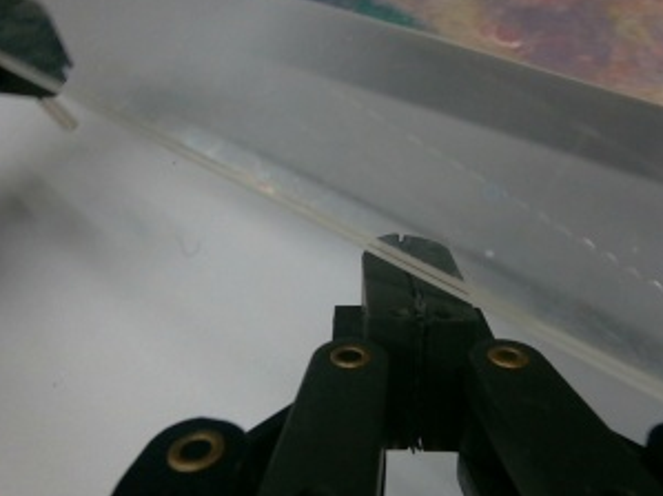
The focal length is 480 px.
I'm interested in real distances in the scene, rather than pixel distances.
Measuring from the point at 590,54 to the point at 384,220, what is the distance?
0.306ft

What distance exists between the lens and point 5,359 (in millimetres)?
228

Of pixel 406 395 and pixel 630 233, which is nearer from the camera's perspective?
pixel 406 395

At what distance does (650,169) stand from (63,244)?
254 millimetres

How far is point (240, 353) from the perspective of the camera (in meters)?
0.17

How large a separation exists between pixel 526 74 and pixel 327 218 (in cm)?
9.0

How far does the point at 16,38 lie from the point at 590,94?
20.4cm

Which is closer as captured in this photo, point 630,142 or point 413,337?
point 413,337

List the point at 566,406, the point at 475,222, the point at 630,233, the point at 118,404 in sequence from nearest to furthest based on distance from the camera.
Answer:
1. the point at 566,406
2. the point at 630,233
3. the point at 475,222
4. the point at 118,404

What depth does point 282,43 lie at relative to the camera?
0.795 ft

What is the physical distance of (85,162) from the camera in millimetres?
271

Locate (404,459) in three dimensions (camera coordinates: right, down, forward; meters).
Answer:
(0.021, 0.059, 0.133)

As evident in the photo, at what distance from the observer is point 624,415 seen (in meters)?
0.11

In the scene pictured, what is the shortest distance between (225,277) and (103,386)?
0.07 metres

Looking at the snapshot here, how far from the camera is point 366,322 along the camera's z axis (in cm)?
8.1

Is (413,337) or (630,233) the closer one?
(413,337)

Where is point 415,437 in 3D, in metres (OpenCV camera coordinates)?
(0.014, 0.032, 0.079)

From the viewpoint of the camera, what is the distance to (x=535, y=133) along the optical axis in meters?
0.16

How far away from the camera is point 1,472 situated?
199mm

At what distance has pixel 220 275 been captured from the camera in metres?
0.19

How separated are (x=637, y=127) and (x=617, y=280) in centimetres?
5.3

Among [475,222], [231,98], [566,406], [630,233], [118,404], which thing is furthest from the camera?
[231,98]

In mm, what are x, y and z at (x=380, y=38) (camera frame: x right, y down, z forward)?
(22, -93, 214)
